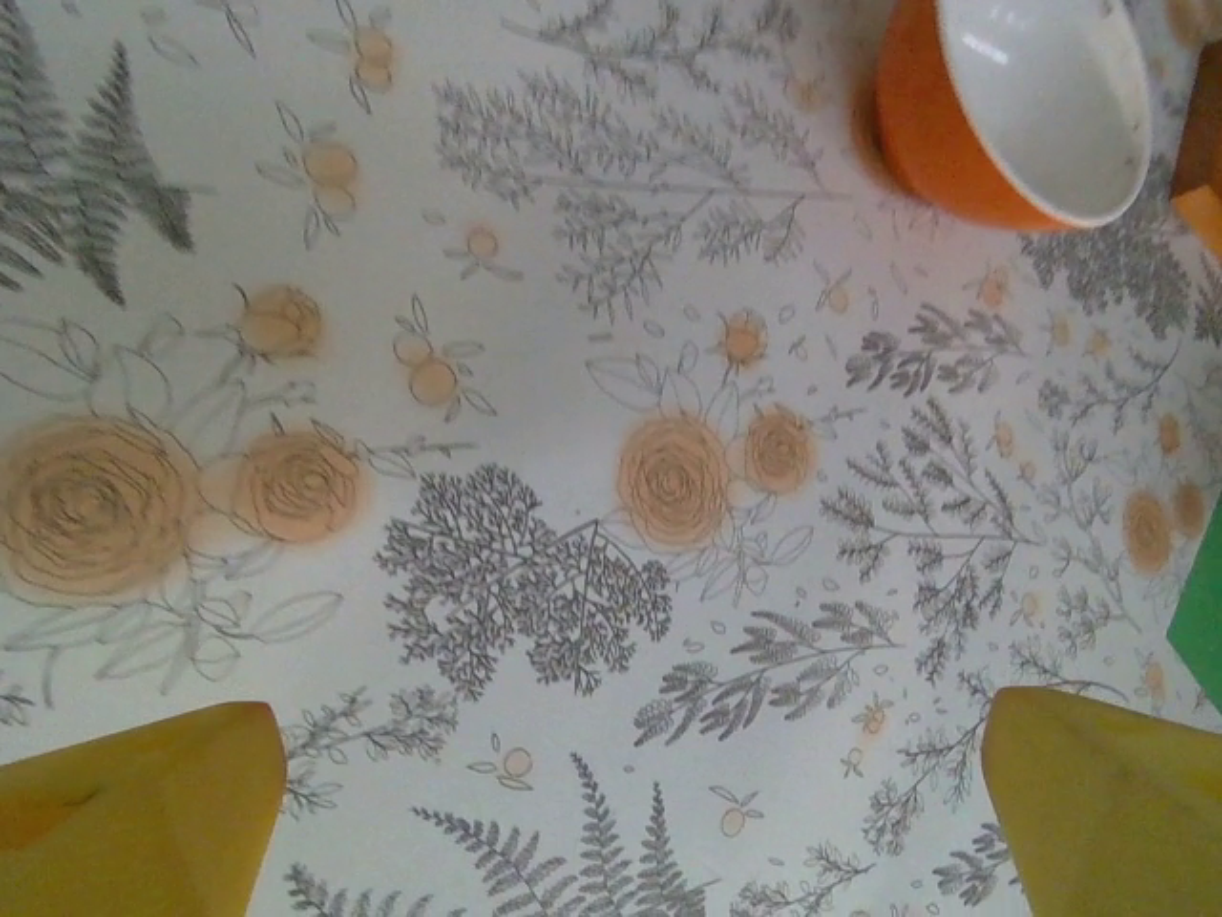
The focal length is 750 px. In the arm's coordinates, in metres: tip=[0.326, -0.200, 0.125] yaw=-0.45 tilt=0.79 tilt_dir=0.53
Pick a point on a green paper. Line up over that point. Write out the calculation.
Green paper: at (1194, 631)
Spot straight below the gripper: (422, 665)
Gap right in the picture: about 0.369 m
Gap up in the picture: about -0.007 m (measured parallel to the ground, though from here the point appears above the landing spot)
Picture right, in the arm's axes = (cos(yaw), sin(yaw)) = (cos(-0.45), sin(-0.45)) = (0.900, -0.435)
Picture up, in the arm's axes = (-sin(yaw), cos(yaw)) = (0.435, 0.900)
Move = gap right * picture right + gap up * picture up = 0.369 * (0.900, -0.435) + (-0.007) * (0.435, 0.900) = (0.329, -0.167) m
Target = tip + move = (0.326, -0.200) + (0.329, -0.167) = (0.655, -0.367) m
Distance to move = sqrt(0.329^2 + (-0.167)^2) = 0.369 m
Lined up before the move (within 0.02 m)? 0.369 >= 0.02, so no
